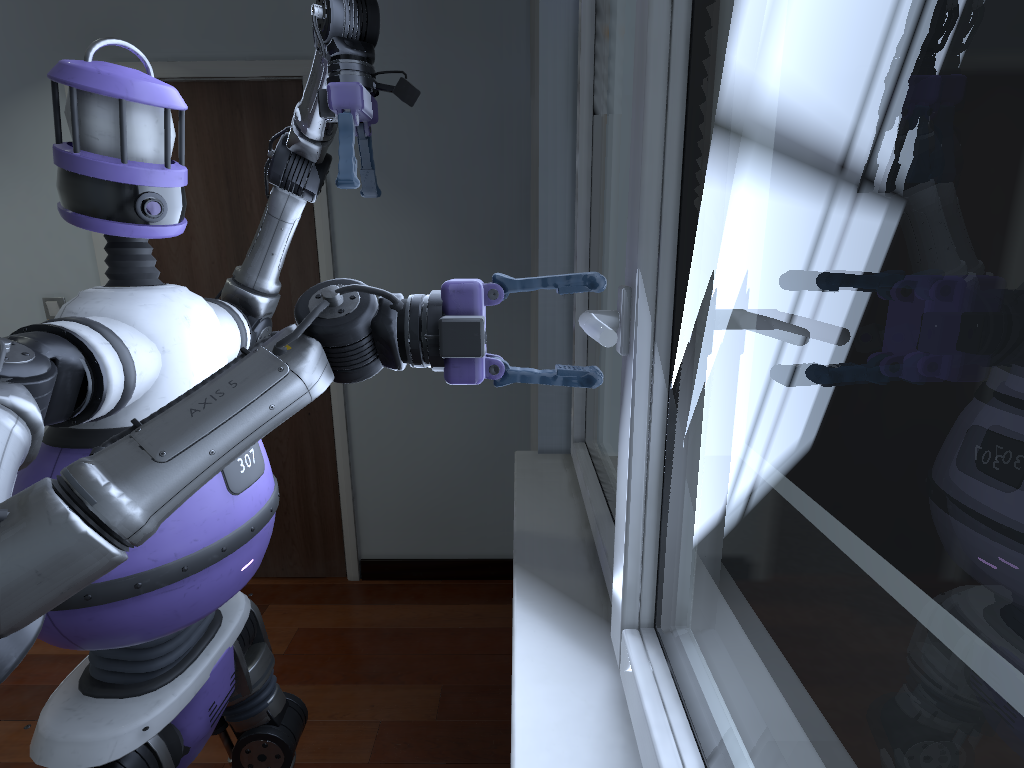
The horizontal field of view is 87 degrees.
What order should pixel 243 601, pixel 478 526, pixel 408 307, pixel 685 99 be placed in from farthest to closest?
pixel 478 526, pixel 243 601, pixel 685 99, pixel 408 307

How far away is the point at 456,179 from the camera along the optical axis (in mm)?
1976

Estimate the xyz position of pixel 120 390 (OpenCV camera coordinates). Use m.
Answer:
(-0.482, 0.008, 0.662)

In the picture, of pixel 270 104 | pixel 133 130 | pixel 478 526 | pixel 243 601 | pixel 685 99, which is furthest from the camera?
pixel 478 526

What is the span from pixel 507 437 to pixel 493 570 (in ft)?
1.993

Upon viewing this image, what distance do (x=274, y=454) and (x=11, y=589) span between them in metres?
2.056

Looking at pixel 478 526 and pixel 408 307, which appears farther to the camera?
pixel 478 526

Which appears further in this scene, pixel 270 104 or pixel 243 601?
pixel 270 104

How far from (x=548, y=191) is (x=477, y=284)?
89.4cm

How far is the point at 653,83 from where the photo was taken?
470 mm

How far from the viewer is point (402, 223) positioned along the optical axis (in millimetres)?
2014

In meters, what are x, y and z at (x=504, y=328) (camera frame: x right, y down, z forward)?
(-0.029, -0.217, 2.103)

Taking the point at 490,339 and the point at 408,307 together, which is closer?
the point at 408,307

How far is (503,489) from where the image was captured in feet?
7.423

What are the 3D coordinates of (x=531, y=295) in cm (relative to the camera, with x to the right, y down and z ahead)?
(7.0, -31.8, 193.4)

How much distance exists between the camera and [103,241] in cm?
202.8

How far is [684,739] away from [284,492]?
2136 millimetres

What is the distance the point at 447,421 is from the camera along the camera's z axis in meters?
2.195

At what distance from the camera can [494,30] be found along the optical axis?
186.0cm

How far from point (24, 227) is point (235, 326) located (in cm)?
181.8

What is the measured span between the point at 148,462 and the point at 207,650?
0.755 metres

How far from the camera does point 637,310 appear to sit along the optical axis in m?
0.517

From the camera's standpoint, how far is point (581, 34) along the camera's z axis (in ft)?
3.688
